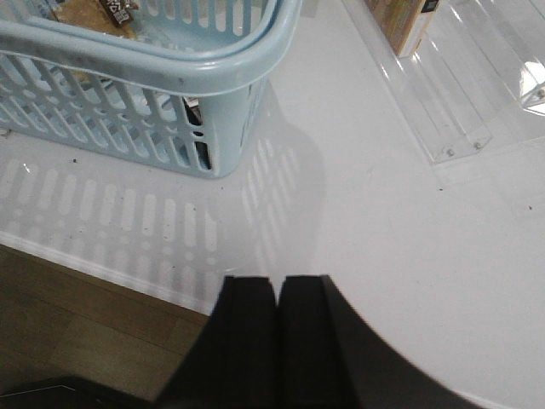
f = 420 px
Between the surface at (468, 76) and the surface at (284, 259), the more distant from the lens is the surface at (468, 76).
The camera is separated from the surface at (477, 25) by 52.8 centimetres.
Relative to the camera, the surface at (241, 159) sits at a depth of 41.9 centimetres.
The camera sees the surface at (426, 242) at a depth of 39.0 centimetres.
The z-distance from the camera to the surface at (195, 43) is 47.3 centimetres.
